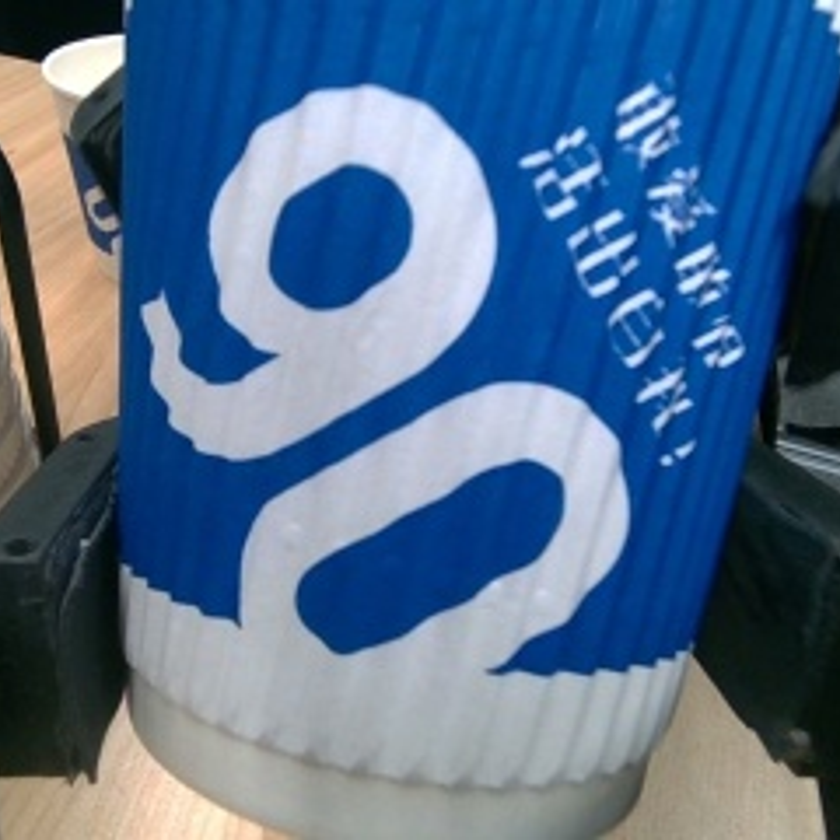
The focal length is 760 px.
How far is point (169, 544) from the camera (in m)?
0.067
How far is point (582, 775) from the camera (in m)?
0.068
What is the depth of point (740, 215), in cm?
5.4
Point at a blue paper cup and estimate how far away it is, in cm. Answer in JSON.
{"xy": [460, 208], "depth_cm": 5.2}
